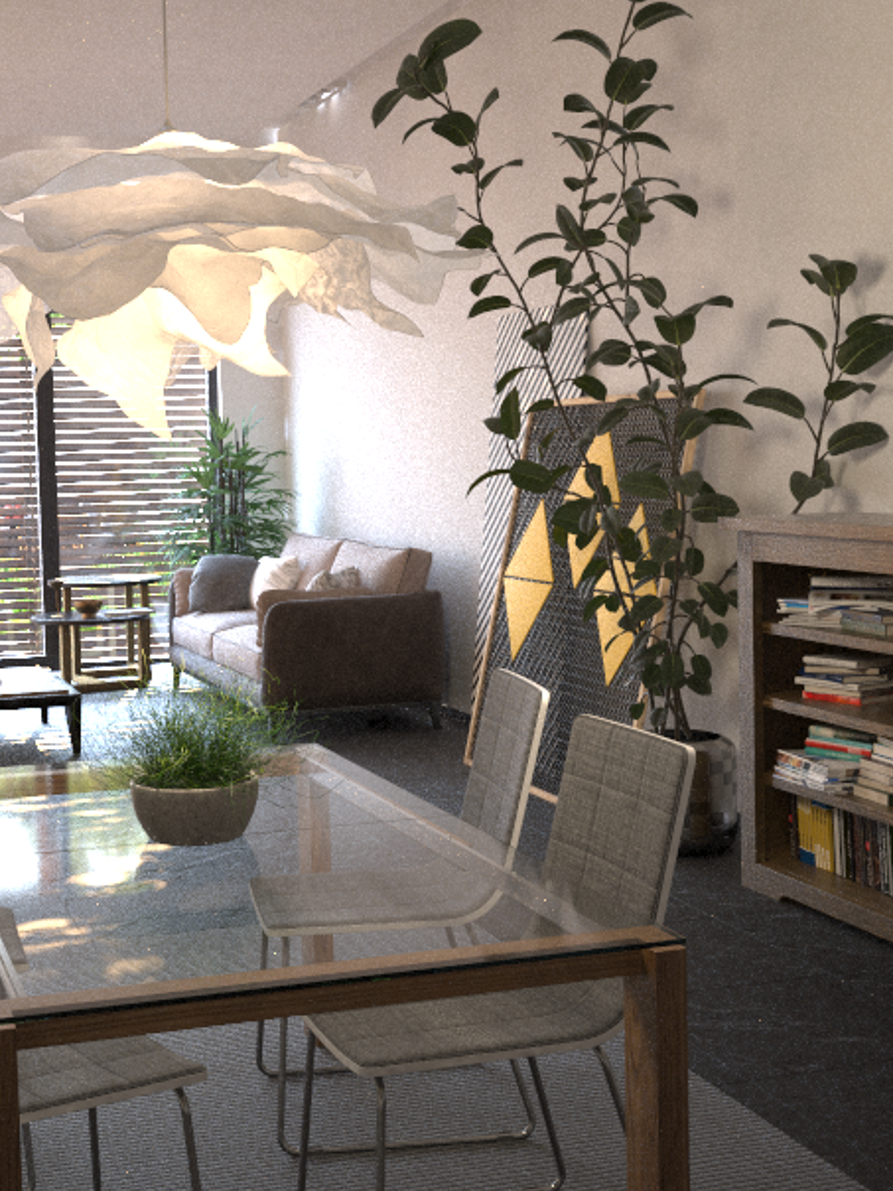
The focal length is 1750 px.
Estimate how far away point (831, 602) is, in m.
5.300
